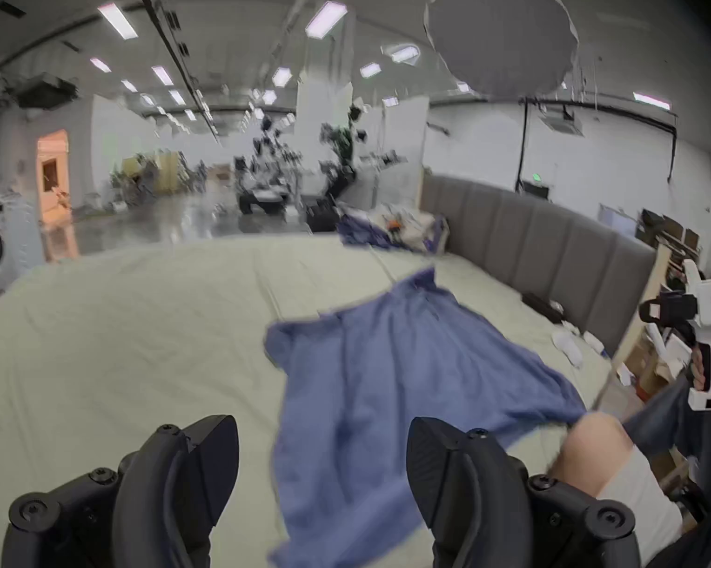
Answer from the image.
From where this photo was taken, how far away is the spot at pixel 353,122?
259.2 cm.
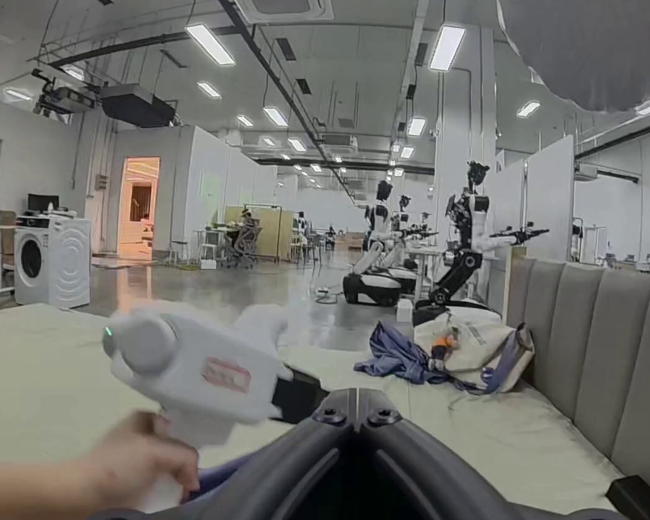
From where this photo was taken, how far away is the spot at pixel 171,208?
710.7 cm.
